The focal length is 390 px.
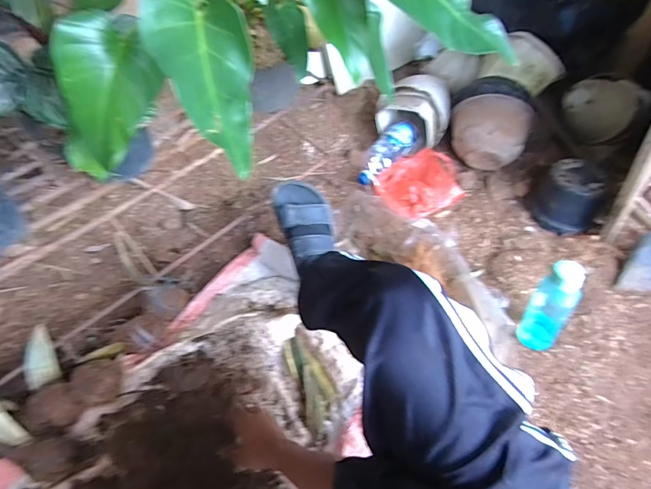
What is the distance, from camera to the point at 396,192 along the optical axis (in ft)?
3.36

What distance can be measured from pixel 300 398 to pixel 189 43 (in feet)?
1.99

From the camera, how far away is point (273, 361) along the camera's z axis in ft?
2.60

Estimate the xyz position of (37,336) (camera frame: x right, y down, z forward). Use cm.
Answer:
(-52.3, 16.8, 76.3)

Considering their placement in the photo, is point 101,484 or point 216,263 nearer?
point 101,484

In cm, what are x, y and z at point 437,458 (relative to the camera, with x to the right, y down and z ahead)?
(9.7, 18.4, 32.5)

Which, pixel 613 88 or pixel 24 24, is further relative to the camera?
pixel 613 88

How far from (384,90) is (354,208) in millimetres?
412

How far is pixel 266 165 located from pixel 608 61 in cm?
111.5

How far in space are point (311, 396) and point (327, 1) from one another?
0.64m

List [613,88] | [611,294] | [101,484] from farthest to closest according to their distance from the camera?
[613,88]
[611,294]
[101,484]

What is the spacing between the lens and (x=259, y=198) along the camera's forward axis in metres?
1.07

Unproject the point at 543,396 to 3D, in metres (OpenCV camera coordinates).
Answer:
(0.423, 0.294, 0.711)

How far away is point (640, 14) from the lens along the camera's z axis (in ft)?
3.22

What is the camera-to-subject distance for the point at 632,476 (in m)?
0.62

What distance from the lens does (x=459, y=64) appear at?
3.742ft

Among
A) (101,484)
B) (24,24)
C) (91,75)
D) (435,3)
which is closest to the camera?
(435,3)

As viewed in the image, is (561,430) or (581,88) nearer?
(561,430)

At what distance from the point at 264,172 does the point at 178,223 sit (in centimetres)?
27.7

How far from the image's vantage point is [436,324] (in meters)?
0.33

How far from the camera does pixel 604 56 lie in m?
1.14

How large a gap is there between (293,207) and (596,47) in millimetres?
1131

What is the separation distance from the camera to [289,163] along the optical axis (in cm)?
114.6
